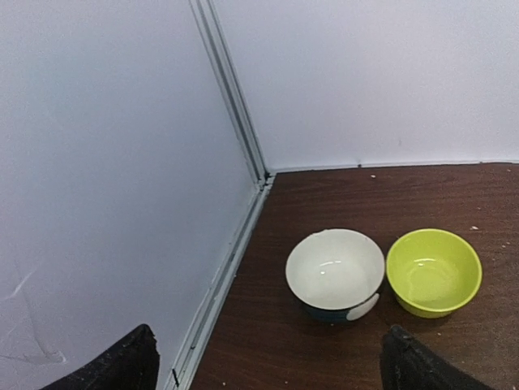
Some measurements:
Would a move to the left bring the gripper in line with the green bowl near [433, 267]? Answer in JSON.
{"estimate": false}
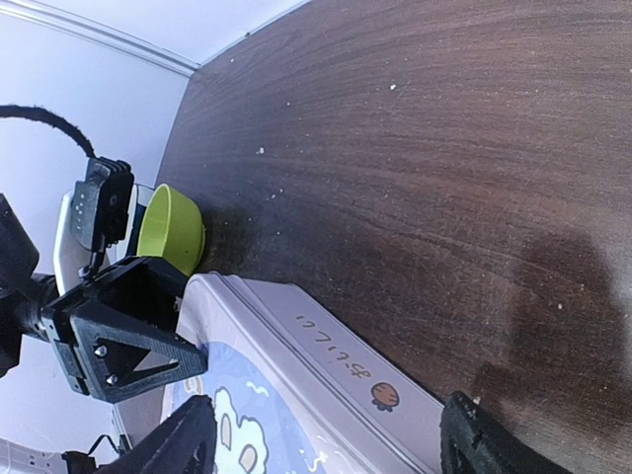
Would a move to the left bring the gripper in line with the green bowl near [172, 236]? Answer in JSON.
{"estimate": true}
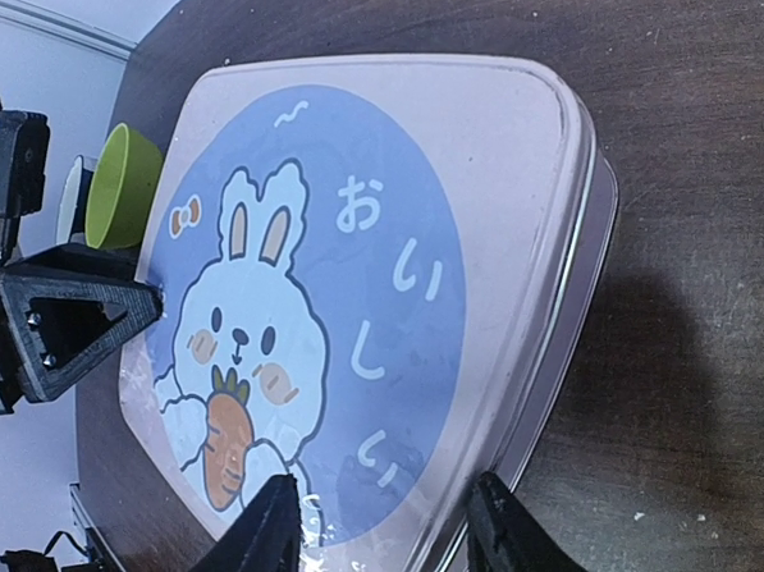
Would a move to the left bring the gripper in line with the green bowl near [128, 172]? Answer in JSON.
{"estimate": true}
